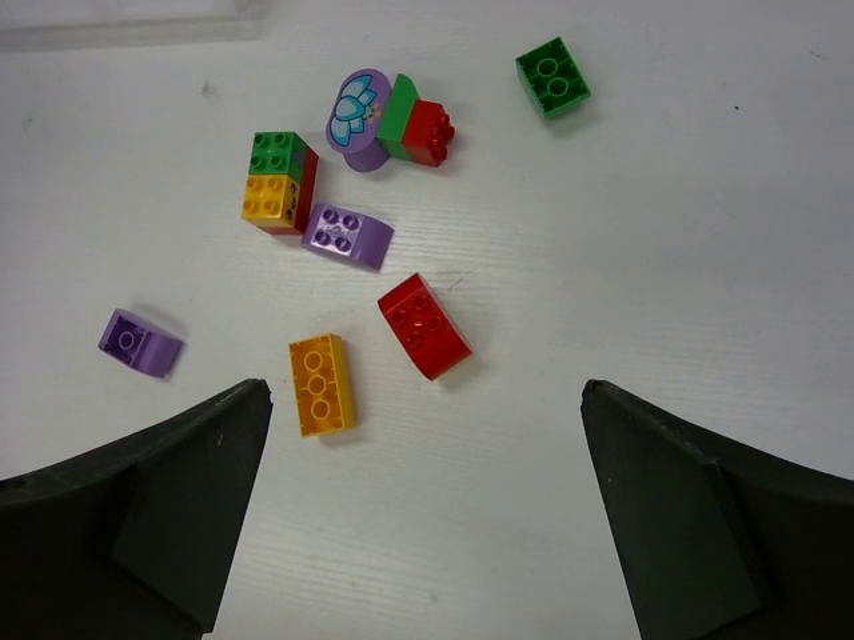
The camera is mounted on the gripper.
Consider two statements: the small purple brick at (x=140, y=342) is to the right of the red brick at (x=424, y=326), and the small purple brick at (x=140, y=342) is to the left of the red brick at (x=424, y=326). Which statement holds, the second claim or the first claim?
A. the second claim
B. the first claim
A
Suppose the small purple brick at (x=140, y=342) gets carried past the lone green brick at (x=554, y=76) to its far side. Would it go left or right across the image?
A. right
B. left
A
